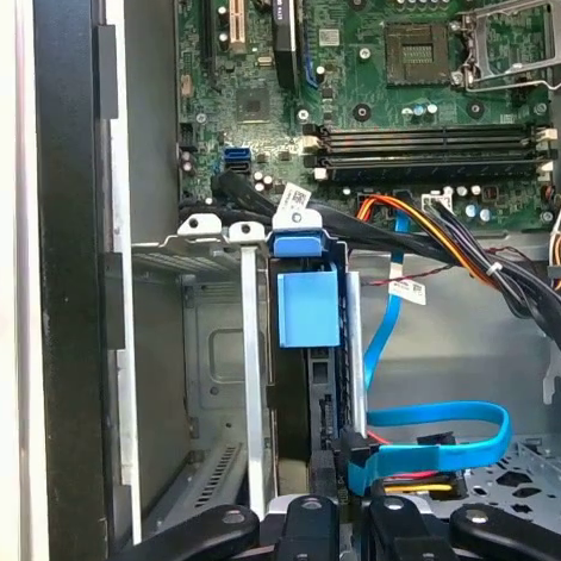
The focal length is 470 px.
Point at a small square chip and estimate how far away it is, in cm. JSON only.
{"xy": [251, 110], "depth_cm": 31.0}
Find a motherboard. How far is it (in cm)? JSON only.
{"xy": [338, 98], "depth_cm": 31.1}
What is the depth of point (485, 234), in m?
0.312
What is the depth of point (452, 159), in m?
0.303
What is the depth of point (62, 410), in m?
0.149
